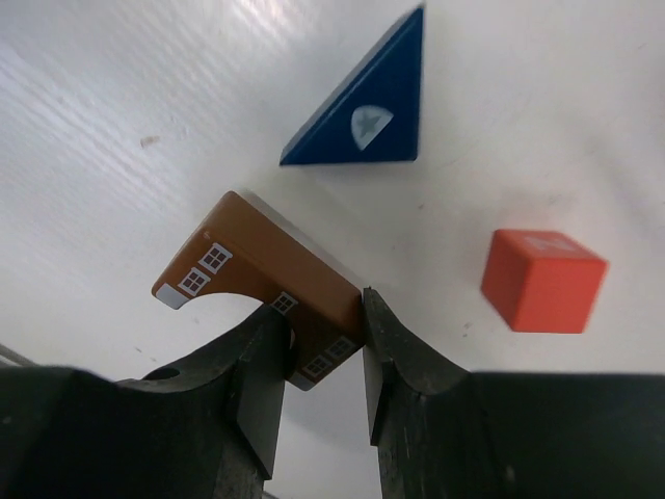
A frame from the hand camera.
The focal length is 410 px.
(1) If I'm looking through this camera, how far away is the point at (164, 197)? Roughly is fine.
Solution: From the viewpoint of this photo, the point at (164, 197) is 0.15 metres away.
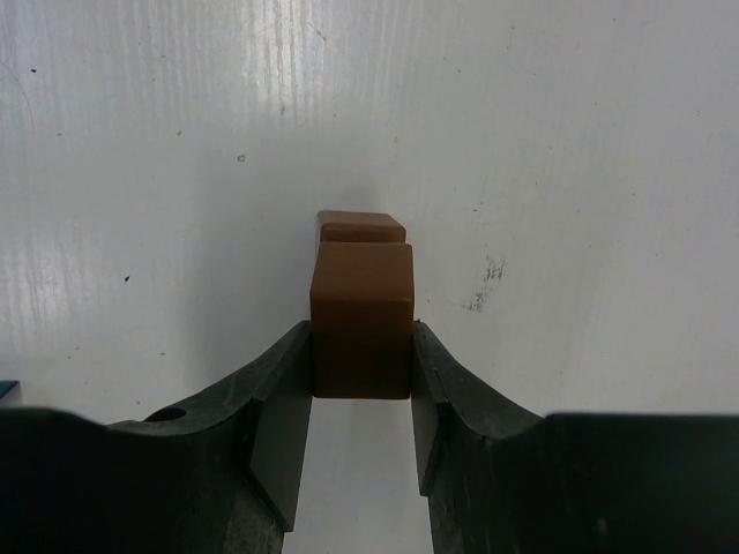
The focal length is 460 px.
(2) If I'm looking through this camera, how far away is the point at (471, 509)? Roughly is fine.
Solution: From the viewpoint of this photo, the point at (471, 509) is 0.06 metres away.
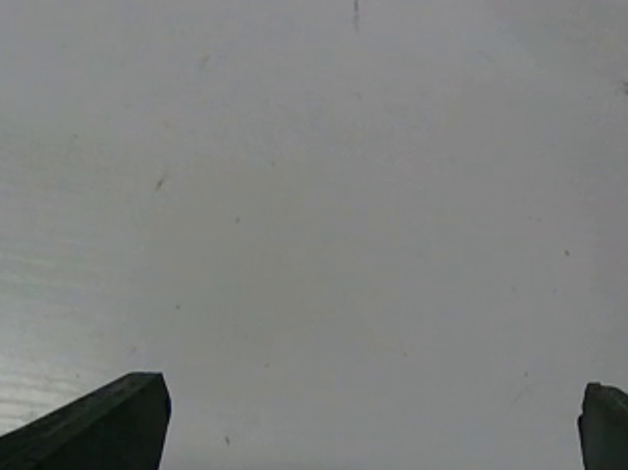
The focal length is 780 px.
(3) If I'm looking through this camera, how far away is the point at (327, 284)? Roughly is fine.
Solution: From the viewpoint of this photo, the point at (327, 284) is 0.34 metres away.
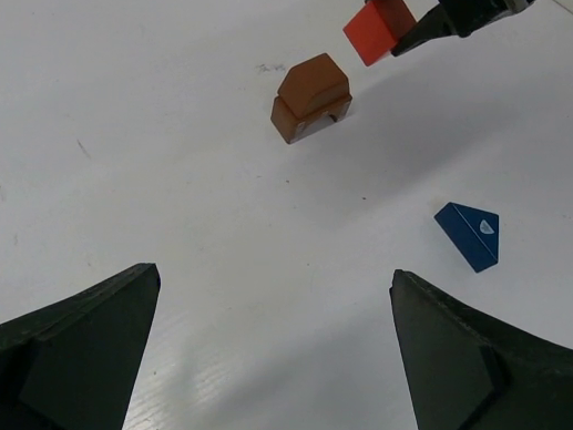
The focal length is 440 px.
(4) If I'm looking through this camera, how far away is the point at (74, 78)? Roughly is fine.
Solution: From the viewpoint of this photo, the point at (74, 78) is 0.36 metres away.
